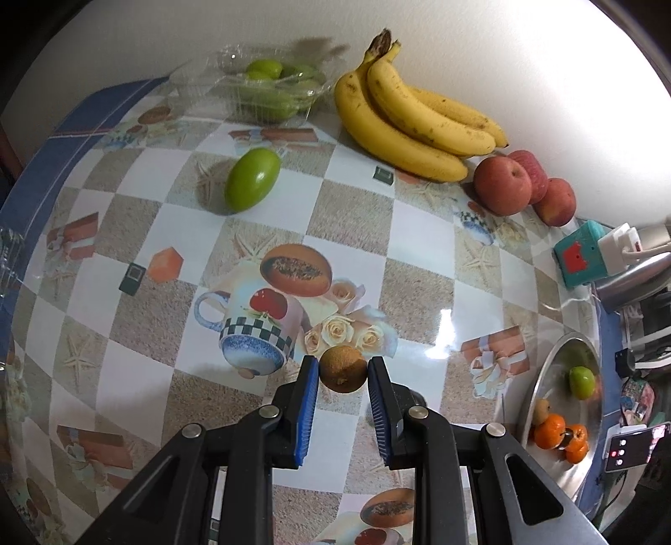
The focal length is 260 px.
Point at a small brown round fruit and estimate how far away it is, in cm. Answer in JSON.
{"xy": [342, 369], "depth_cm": 12.1}
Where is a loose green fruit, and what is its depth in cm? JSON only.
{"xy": [250, 179], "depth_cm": 16.7}
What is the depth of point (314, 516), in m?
0.134
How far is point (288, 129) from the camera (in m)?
0.234
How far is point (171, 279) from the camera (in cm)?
16.3
